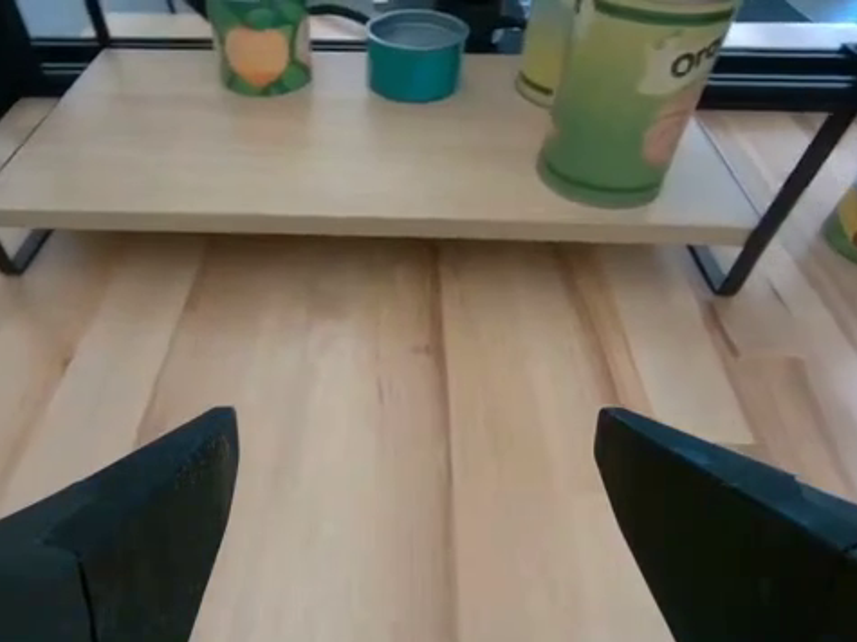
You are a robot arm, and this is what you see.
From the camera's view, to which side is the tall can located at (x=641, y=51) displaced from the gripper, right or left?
right
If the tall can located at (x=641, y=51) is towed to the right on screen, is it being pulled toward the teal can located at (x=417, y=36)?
no
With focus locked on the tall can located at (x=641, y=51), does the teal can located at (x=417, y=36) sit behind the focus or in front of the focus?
behind the focus
